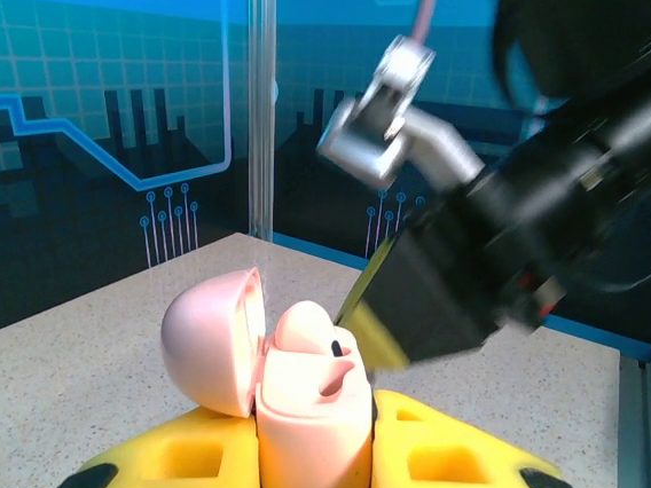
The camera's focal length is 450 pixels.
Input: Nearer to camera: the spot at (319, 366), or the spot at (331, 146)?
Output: The spot at (319, 366).
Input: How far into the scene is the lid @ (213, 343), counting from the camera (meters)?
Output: 0.069 m.
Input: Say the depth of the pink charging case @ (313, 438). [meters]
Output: 0.067 m.
